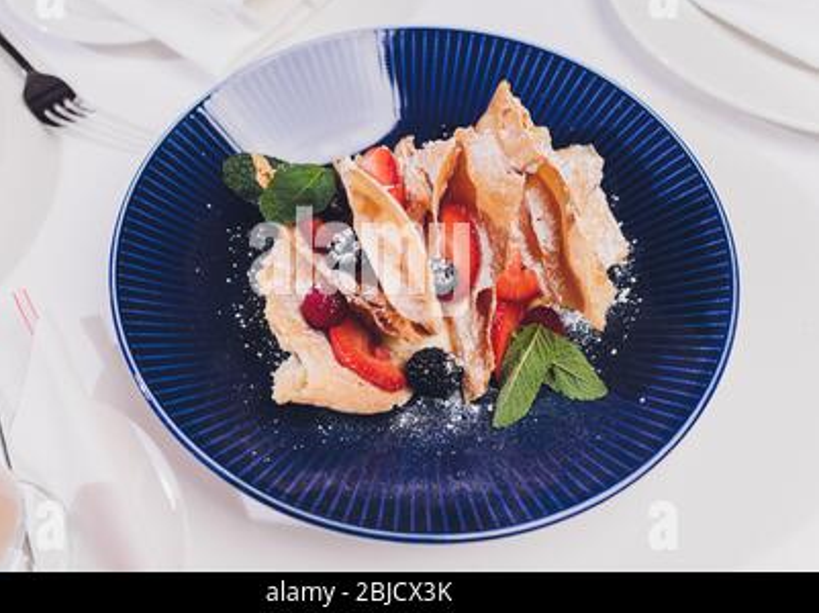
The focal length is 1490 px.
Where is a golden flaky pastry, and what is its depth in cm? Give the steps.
Pixel: (560, 211)
Edge pixels: (505, 82), (603, 327)
Apparent span = sqrt((603 - 505)^2 + (327 - 82)^2) = 264 px
Actual span: about 11.5 cm
Distance from the camera = focal length * actual span / apparent span = 1490 * 11.5 / 264 = 64.9 cm
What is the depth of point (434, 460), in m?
0.608
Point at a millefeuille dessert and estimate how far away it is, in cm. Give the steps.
Pixel: (436, 266)
Edge pixels: (260, 287), (628, 246)
Apparent span = sqrt((628 - 260)^2 + (287 - 246)^2) = 370 px
Actual span: about 16.0 cm
Distance from the camera = focal length * actual span / apparent span = 1490 * 16.0 / 370 = 64.4 cm
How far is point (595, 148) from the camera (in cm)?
69.3
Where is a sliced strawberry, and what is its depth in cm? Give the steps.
Pixel: (460, 244)
Edge pixels: (452, 203), (468, 291)
Apparent span = sqrt((468 - 452)^2 + (291 - 203)^2) = 89 px
Actual span: about 3.9 cm
Distance from the camera = focal length * actual span / apparent span = 1490 * 3.9 / 89 = 65.3 cm
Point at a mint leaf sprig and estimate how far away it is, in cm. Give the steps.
Pixel: (542, 368)
Edge pixels: (497, 397), (585, 356)
Apparent span = sqrt((585 - 497)^2 + (397 - 356)^2) = 97 px
Actual span: about 4.0 cm
Distance from the camera = focal length * actual span / apparent span = 1490 * 4.0 / 97 = 61.4 cm
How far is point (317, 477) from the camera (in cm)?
59.4
